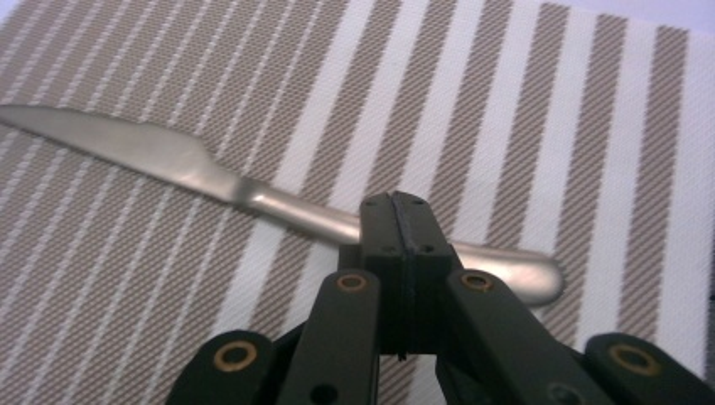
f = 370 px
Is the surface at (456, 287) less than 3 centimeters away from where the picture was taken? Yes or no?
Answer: no
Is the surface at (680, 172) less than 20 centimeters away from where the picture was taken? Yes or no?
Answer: yes
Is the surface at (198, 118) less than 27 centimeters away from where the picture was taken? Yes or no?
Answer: yes
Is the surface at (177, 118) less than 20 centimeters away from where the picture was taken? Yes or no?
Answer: yes
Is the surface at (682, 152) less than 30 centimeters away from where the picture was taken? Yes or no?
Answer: yes
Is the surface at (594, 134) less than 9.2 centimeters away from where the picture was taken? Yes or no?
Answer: no
